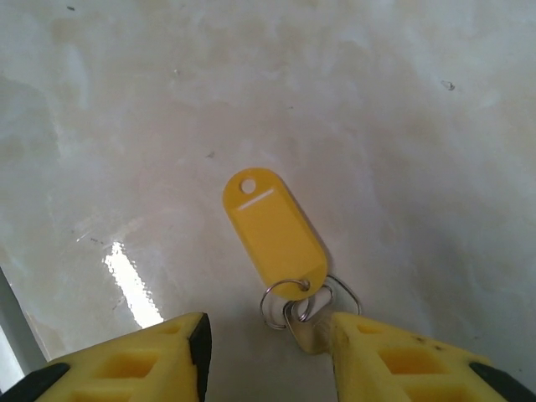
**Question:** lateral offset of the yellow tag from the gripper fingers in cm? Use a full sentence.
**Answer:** Measured sideways from the fingers, the position of the yellow tag is 0.1 cm to the right.

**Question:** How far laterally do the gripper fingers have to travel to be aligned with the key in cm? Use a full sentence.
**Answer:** The lateral offset of the key from the gripper fingertips is 1.4 cm to the right.

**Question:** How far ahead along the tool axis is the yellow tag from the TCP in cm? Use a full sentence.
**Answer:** To be level with the yellow tag, the gripper must still advance 2.6 cm.

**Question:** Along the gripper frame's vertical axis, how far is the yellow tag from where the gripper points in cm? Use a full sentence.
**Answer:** According to the wrist camera, the yellow tag sits relative to the claw's center line at 1.8 cm up.

